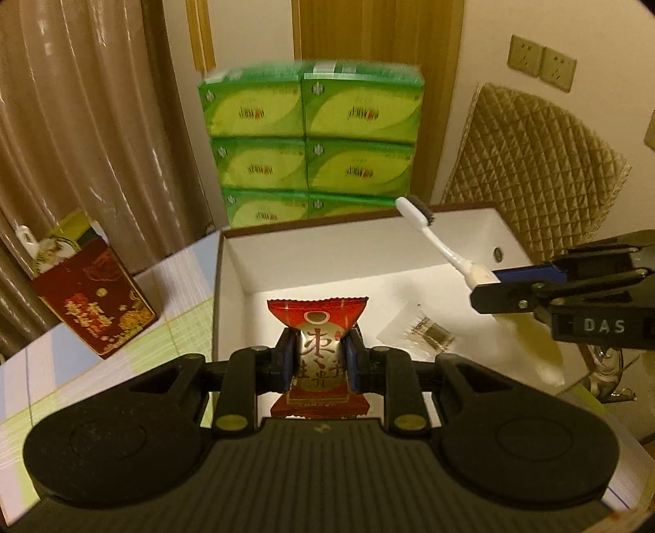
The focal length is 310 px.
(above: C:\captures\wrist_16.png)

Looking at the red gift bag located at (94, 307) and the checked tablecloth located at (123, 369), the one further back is the checked tablecloth.
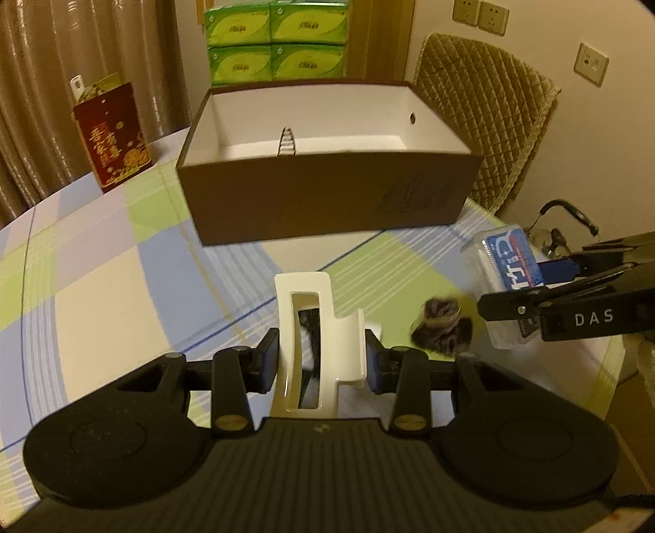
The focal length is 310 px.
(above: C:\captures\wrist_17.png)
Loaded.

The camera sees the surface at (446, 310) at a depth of 26 cm.
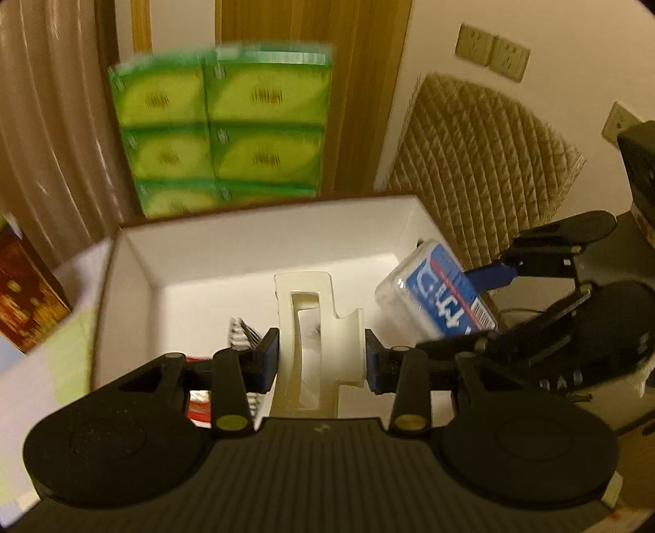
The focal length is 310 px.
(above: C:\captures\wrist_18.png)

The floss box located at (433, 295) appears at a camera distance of 17 cm.
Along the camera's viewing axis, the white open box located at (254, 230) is 32 cm out.
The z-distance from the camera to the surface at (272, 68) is 26 cm.
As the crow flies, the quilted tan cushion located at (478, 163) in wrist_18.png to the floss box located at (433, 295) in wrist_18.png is 56 cm.
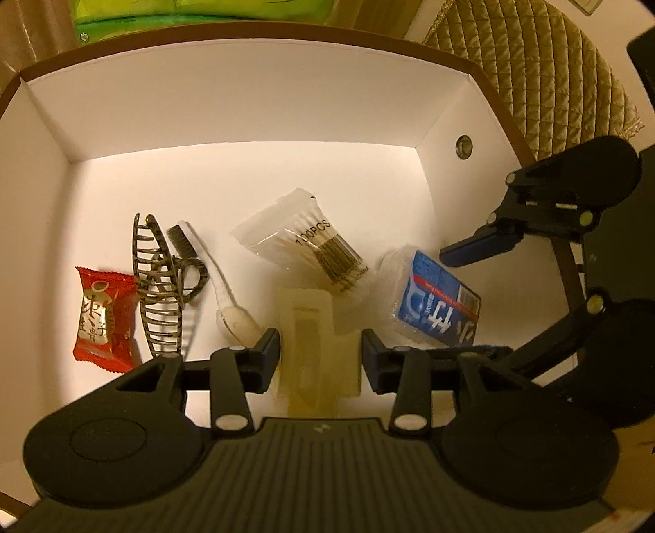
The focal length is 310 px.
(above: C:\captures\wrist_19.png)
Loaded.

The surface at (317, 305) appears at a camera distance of 15 cm.
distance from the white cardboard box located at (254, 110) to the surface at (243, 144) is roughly 4 cm
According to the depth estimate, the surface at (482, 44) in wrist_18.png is 48 cm from the camera.
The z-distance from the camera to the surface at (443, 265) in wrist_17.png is 35 cm.
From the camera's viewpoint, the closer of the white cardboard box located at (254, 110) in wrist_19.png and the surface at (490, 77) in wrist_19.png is the white cardboard box located at (254, 110) in wrist_19.png.
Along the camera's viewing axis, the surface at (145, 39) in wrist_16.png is 71 cm out.
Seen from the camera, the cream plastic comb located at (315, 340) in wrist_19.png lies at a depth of 14 cm.
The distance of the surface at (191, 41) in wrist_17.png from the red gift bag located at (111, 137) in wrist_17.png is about 82 cm.
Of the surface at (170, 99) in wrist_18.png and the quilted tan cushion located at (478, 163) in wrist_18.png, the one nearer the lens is the surface at (170, 99) in wrist_18.png.
